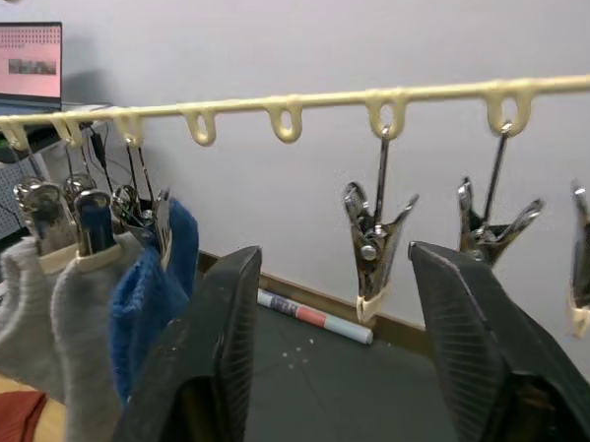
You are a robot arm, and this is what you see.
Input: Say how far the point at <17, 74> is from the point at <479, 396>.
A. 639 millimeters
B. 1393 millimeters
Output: B
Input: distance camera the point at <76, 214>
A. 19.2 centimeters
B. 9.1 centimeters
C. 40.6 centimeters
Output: A
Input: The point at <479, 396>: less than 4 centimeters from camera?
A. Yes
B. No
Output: B
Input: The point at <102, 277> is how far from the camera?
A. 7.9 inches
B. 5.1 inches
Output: A
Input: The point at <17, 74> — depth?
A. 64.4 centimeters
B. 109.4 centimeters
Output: B
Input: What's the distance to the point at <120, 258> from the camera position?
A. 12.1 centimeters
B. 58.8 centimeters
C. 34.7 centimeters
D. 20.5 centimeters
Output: D
